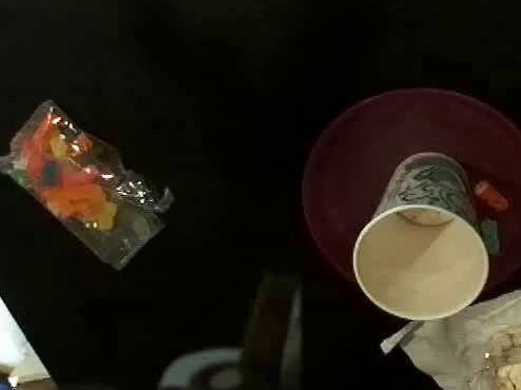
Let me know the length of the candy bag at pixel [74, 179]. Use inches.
5.3
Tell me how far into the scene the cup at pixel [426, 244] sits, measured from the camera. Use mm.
591
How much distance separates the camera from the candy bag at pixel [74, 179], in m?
0.626
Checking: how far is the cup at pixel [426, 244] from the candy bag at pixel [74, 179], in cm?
28.8
